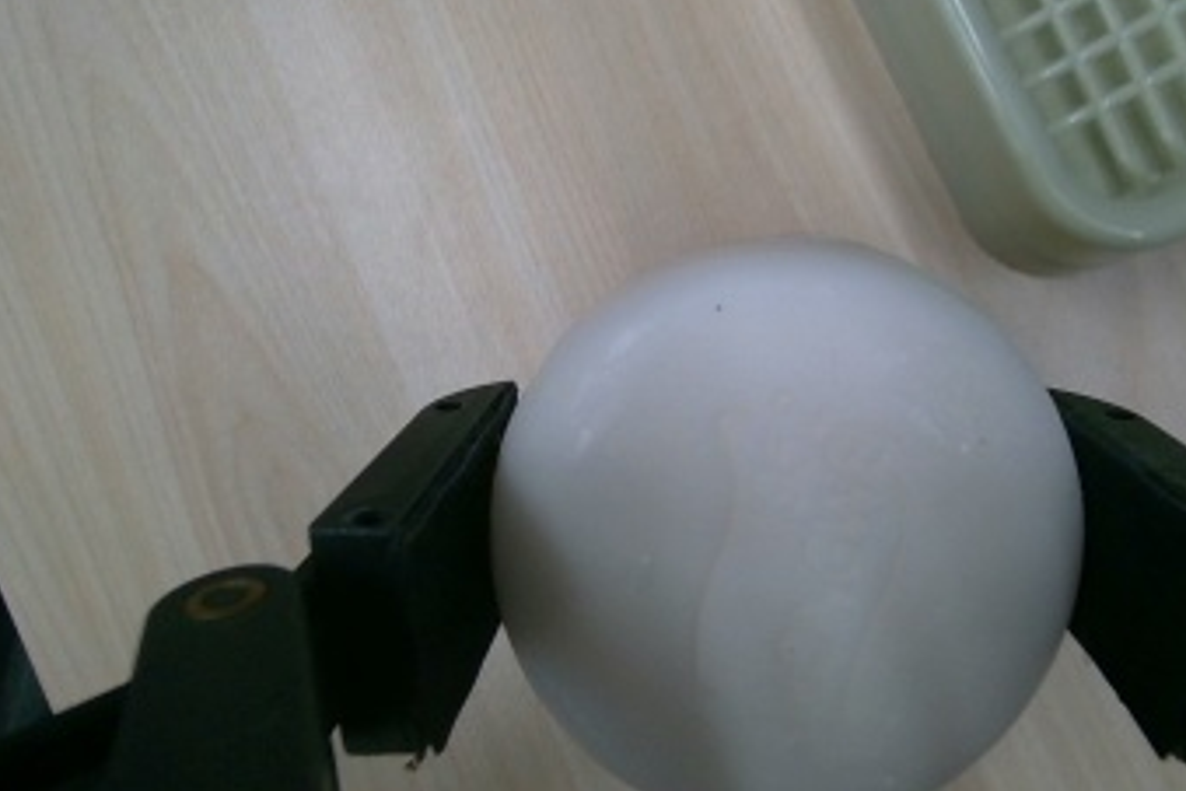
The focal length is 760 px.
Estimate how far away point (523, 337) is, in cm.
16.5
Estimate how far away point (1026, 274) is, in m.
0.158
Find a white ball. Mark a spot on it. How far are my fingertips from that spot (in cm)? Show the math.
Where the fingertips would meet: pixel (755, 418), depth ≈ 11.2 cm
White ball: pixel (792, 505), depth ≈ 7.2 cm
Ahead = object depth - fingertip depth = 7.2 - 11.2 = -4.0 cm
Right of the fingertips ≈ 0.0 cm
Down from the fingertips ≈ 0.6 cm
Total distance = sqrt(ahead^2 + right^2 + down^2) = sqrt((-4.0)^2 + 0.0^2 + 0.6^2) = 4.0 cm
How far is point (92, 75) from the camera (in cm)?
16.7
